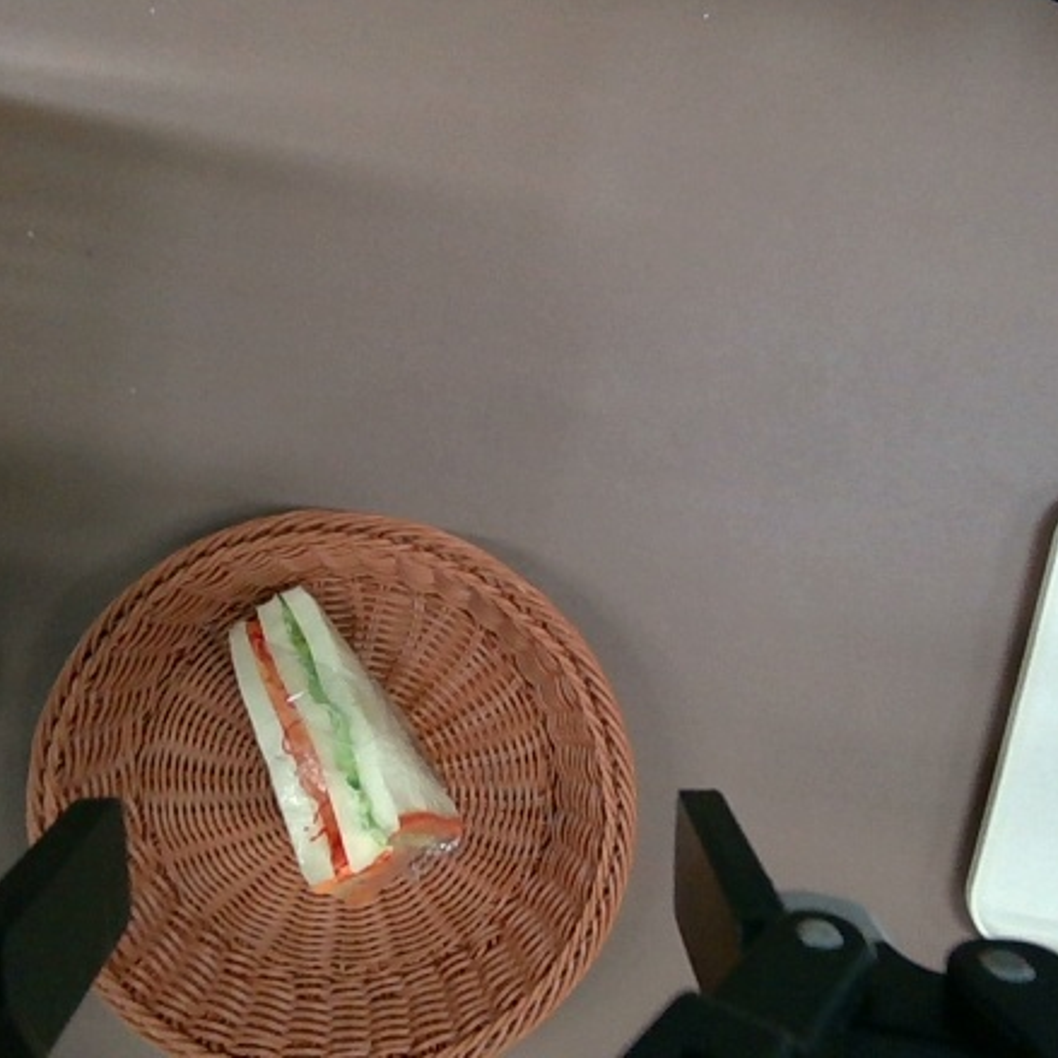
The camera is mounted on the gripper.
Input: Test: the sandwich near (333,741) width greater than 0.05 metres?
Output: yep
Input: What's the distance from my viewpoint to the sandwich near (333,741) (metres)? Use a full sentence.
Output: Seen from the camera, the sandwich near (333,741) lies at a depth of 0.40 metres.
